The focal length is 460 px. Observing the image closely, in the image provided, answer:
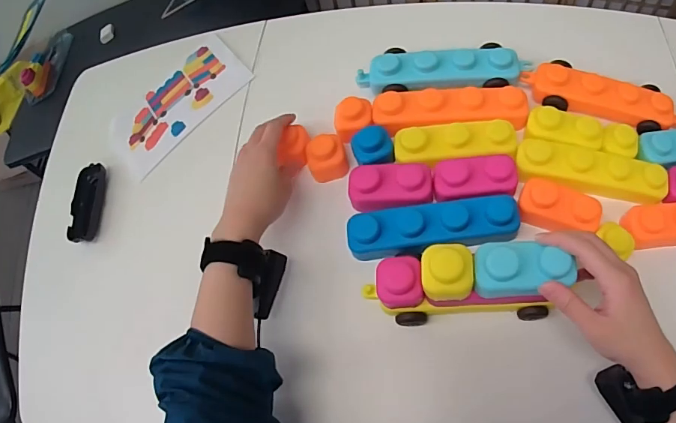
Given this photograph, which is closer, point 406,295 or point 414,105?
point 406,295

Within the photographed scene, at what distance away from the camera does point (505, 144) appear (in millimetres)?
472

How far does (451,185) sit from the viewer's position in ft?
1.536

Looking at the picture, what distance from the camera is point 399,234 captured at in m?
0.456

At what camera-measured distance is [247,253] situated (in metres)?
0.427

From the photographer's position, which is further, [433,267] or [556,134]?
[556,134]

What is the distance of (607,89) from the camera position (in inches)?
18.27

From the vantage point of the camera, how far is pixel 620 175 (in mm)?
426

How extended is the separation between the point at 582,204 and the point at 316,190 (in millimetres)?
294

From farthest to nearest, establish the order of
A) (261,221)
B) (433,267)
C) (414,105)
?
(414,105) → (261,221) → (433,267)

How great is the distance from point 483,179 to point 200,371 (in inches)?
12.87

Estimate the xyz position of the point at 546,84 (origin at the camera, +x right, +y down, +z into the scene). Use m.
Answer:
(0.235, -0.158, 0.495)

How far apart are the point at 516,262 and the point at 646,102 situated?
292 millimetres

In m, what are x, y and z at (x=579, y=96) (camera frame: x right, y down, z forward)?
(0.272, -0.145, 0.480)

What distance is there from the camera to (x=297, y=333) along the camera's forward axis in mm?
486

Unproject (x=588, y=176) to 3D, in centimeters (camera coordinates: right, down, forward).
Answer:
(26.0, -4.2, 43.6)

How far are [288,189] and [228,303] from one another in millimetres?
140

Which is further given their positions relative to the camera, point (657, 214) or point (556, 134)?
point (556, 134)

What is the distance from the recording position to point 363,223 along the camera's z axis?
47.1cm

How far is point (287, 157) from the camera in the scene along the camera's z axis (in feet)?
1.660

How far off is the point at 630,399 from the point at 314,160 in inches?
16.11

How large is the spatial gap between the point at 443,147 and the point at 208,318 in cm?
28.9

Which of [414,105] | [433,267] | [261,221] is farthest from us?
[414,105]
